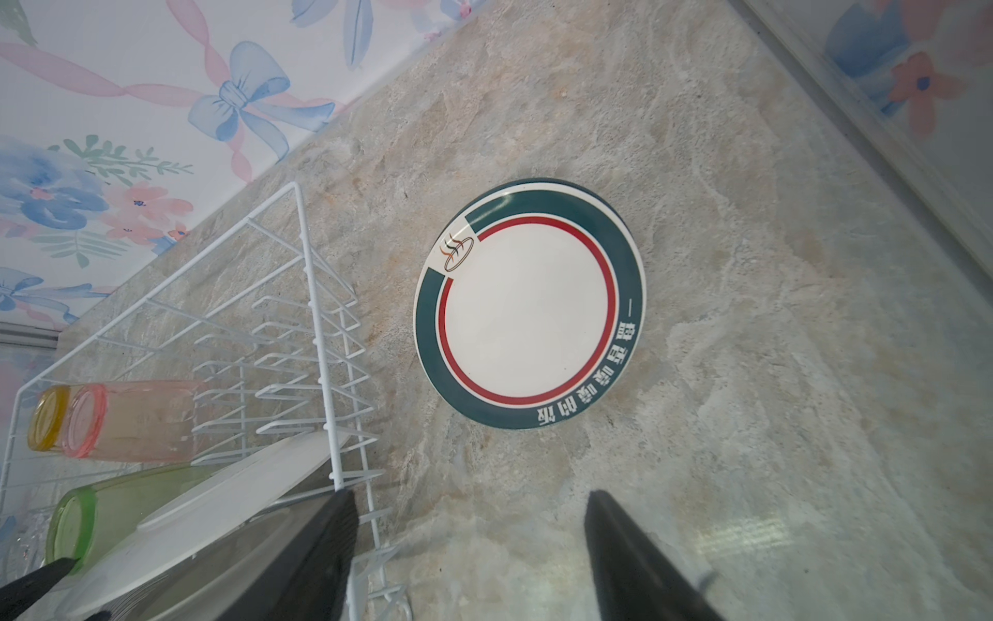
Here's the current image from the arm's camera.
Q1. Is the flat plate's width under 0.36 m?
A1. Yes

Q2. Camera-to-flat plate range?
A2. ~0.273 m

